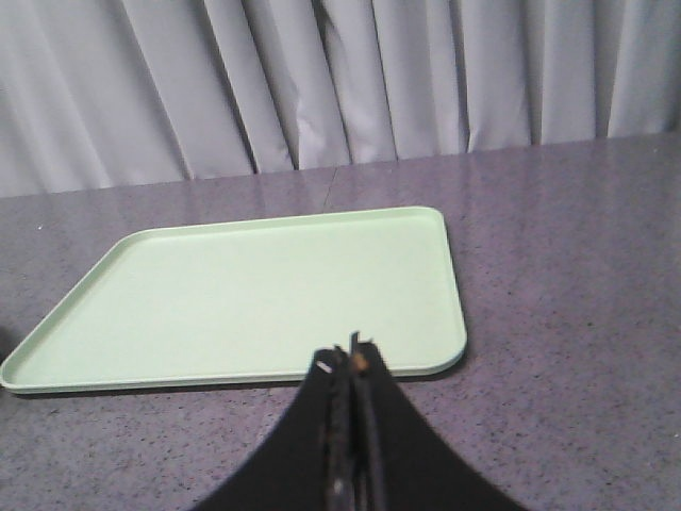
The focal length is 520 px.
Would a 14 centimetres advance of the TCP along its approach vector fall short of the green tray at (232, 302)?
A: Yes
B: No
A

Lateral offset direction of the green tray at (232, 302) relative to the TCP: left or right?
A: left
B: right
A

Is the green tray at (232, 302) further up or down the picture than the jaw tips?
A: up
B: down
A

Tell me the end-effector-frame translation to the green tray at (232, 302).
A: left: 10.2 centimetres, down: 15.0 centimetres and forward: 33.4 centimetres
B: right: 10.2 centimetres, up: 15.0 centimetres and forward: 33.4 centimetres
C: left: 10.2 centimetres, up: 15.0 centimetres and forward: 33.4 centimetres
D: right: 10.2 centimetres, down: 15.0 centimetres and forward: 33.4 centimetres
A

